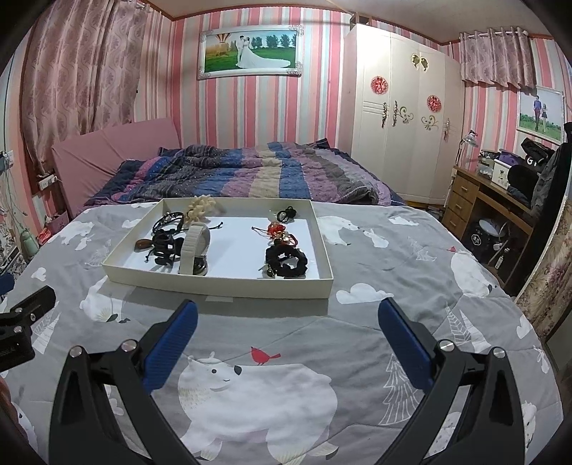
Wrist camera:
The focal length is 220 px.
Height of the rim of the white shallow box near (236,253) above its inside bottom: 0.031 meters
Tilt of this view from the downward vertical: 59°
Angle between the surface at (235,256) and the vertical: 89°
